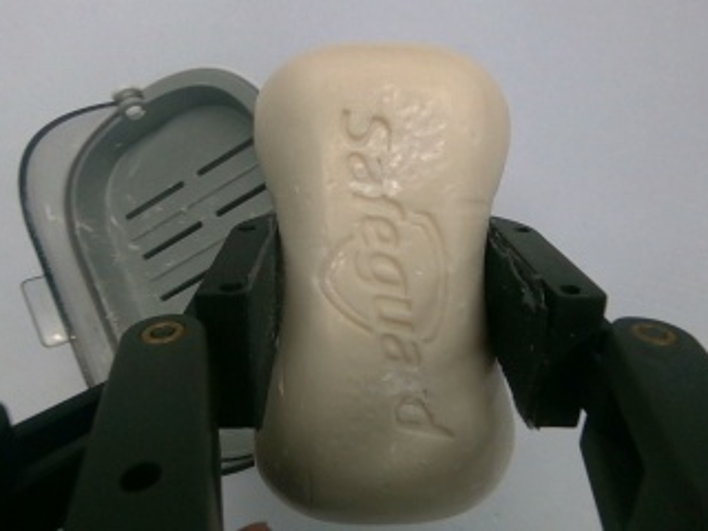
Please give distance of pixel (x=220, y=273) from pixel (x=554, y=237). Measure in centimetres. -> ~16.3 cm.
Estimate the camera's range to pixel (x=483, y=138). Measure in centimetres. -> ~8.9 cm.
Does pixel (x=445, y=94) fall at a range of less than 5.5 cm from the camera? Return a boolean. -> False
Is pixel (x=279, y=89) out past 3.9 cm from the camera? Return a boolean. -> True
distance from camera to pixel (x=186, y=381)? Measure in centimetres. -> ~6.2 cm.
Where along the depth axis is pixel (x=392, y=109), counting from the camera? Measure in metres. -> ~0.085 m.
